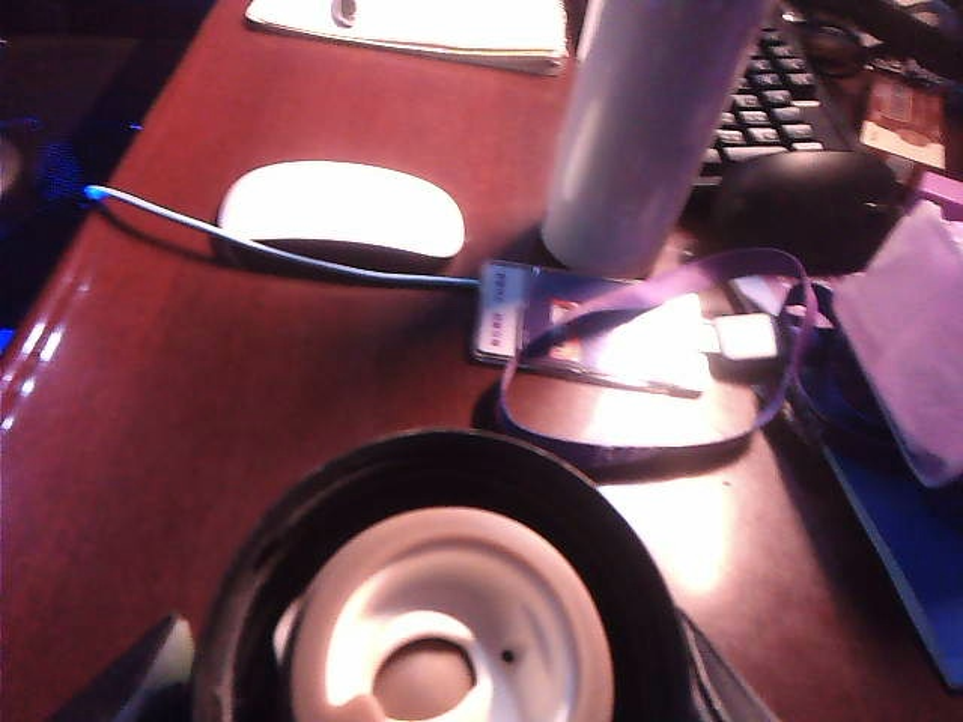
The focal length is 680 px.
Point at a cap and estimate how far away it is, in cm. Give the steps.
Pixel: (438, 603)
Edges: (294, 614), (598, 614)
Span in the image = 598 - 294 = 304 px
Real span ≈ 4.0 cm
Distance = focal length · real span / span in the image = 680 · 4.0 / 304 = 8.9 cm
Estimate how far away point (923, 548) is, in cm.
25.6
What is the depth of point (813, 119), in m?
0.416
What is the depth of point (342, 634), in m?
0.088
